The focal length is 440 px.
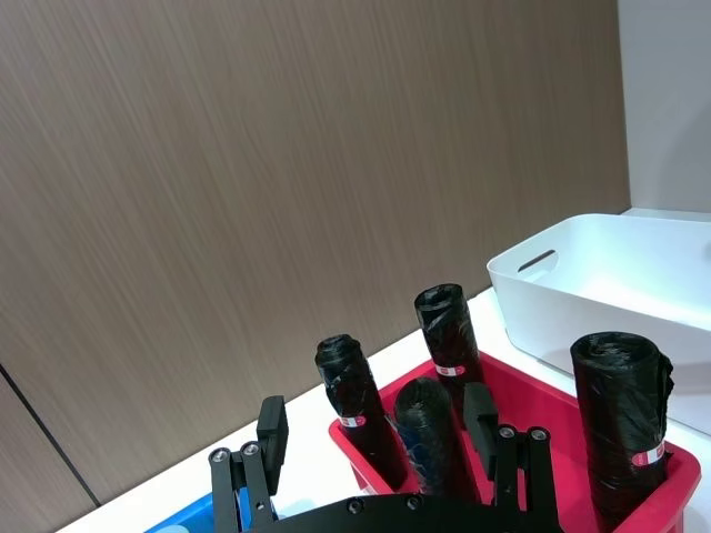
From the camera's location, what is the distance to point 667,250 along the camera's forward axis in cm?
52.5

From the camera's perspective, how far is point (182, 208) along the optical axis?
0.497 meters

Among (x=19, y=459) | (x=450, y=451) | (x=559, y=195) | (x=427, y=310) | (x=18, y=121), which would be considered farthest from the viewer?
(x=559, y=195)

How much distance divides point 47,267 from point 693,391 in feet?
2.023

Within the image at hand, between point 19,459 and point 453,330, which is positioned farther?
point 19,459

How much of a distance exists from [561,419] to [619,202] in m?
0.623

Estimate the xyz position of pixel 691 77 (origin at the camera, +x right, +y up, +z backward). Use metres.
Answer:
(0.532, 0.293, -0.691)

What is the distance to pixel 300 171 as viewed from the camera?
0.551m

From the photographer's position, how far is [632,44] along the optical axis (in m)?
0.748

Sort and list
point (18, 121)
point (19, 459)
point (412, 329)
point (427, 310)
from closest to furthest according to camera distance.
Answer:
point (427, 310) < point (18, 121) < point (19, 459) < point (412, 329)

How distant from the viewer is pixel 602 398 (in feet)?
0.858

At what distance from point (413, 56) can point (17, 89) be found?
1.484ft

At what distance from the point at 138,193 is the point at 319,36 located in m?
0.283

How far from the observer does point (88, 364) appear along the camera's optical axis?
482 millimetres

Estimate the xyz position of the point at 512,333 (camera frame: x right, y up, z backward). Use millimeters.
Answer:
(193, -91, -544)

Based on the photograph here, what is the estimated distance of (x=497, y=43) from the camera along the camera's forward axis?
0.648m

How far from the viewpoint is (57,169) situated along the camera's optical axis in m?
0.438

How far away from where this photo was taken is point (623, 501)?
278 mm

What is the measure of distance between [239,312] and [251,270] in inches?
2.19

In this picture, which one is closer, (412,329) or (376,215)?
(376,215)

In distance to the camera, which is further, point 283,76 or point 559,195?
point 559,195

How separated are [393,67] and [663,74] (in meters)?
0.486

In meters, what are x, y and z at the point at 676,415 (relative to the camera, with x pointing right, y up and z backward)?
(0.286, -0.139, -0.389)
